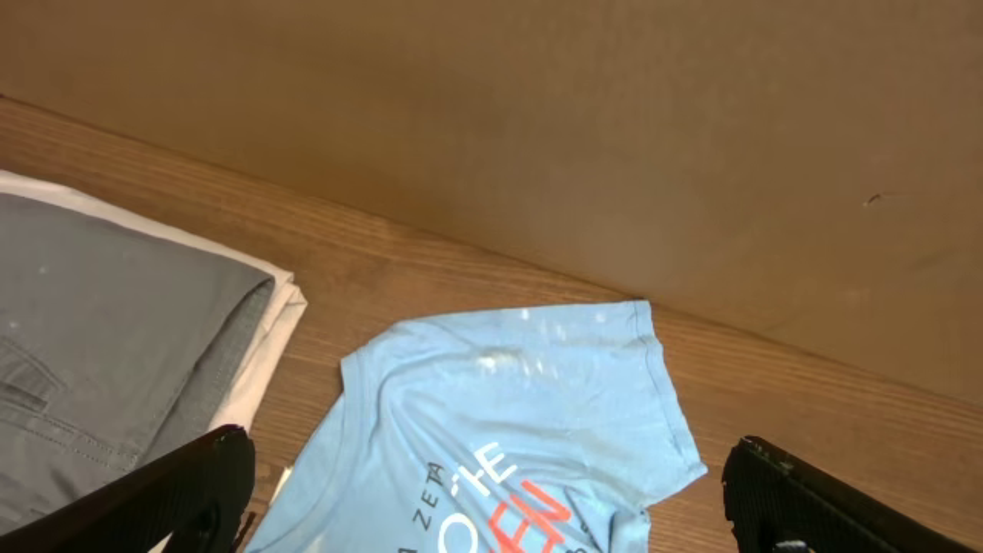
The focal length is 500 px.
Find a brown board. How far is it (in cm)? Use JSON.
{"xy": [711, 152], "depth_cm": 34.5}
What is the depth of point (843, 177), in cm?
34.0
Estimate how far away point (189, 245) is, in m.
0.39
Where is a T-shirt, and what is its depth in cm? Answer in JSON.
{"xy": [499, 443], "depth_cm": 44.2}
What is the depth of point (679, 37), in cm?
27.5
